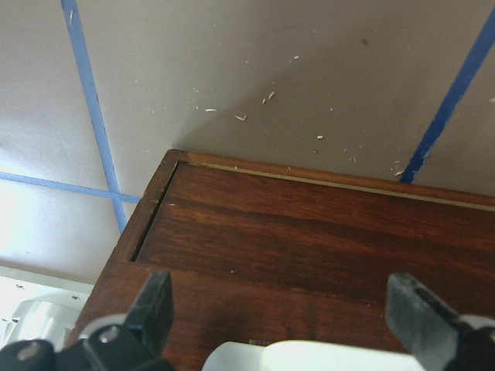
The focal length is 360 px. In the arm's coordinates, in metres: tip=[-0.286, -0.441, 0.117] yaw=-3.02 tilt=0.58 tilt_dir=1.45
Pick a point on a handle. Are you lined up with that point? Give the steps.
Handle: at (325, 358)
Spot straight below the gripper: (301, 118)
Gap right in the picture ≈ 0.026 m
Gap up in the picture ≈ -0.052 m
Picture right, in the arm's axes = (cos(yaw), sin(yaw)) = (cos(-3.02), sin(-3.02)) = (-0.993, -0.121)
Picture up, in the arm's axes = (-sin(yaw), cos(yaw)) = (0.121, -0.993)
Move = gap right × picture right + gap up × picture up = 0.026 × (-0.993, -0.121) + (-0.052) × (0.121, -0.993) = (-0.032, 0.048) m
Goal = tip + move = (-0.286, -0.441) + (-0.032, 0.048) = (-0.318, -0.393) m
Distance to move = √((-0.032)² + 0.048²) = 0.058 m
Lined up (within 0.02 m)? 0.058 ≥ 0.02, so no
